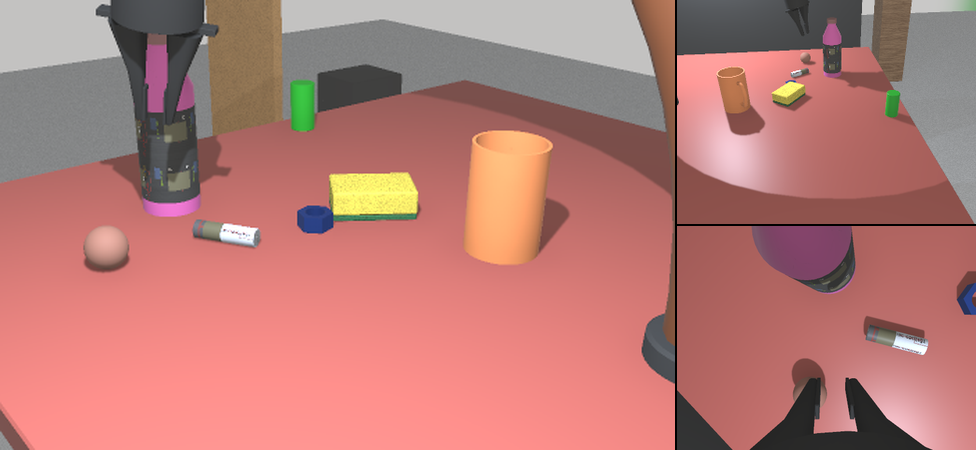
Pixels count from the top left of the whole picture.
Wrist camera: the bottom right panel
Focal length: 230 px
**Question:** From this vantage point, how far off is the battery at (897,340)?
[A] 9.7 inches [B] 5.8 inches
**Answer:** [A] 9.7 inches

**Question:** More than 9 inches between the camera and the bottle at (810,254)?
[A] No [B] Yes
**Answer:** [A] No

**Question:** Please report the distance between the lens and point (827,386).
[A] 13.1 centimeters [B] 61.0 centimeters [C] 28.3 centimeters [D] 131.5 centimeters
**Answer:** [C] 28.3 centimeters

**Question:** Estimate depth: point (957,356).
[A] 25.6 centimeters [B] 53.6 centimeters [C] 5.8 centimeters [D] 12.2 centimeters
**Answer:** [A] 25.6 centimeters

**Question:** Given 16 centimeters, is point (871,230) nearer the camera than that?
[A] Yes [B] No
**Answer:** [B] No

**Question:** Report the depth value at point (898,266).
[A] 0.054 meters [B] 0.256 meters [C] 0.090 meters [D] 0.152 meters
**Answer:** [B] 0.256 meters

